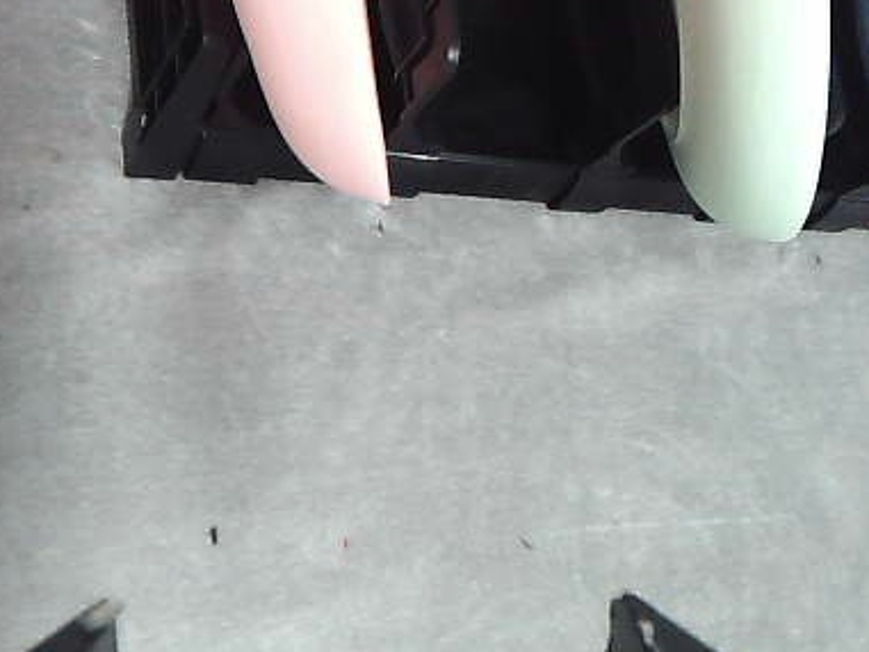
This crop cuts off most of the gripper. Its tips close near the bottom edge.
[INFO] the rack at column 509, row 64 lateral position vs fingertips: right 2.1 inches
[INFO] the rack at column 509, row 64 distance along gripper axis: 11.8 inches
